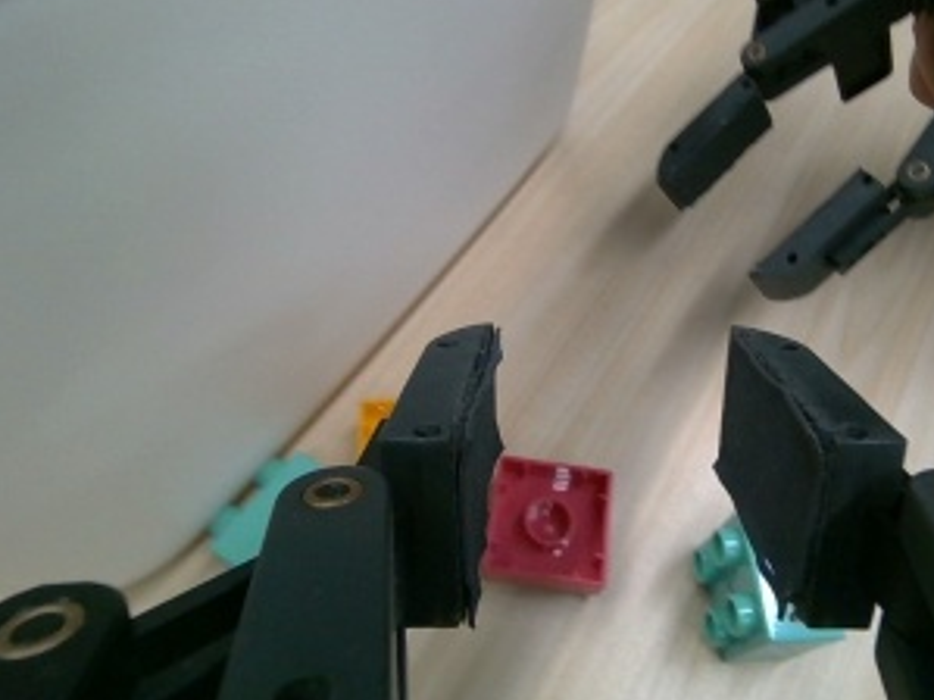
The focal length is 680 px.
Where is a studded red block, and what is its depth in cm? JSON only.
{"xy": [548, 526], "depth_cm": 18.1}
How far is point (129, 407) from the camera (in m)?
0.120
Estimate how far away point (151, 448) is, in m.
0.132
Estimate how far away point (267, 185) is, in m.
0.121
